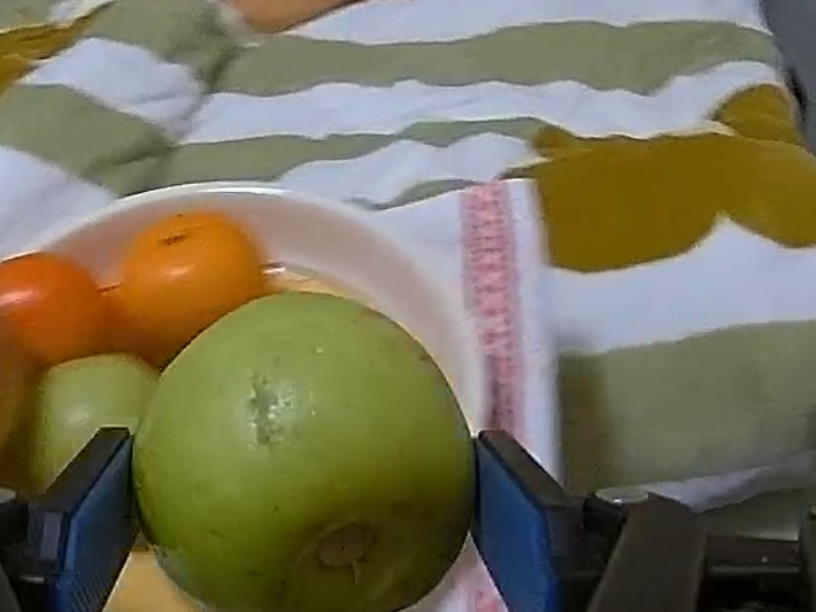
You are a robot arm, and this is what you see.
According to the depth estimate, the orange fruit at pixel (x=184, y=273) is 35.2 centimetres from the camera.
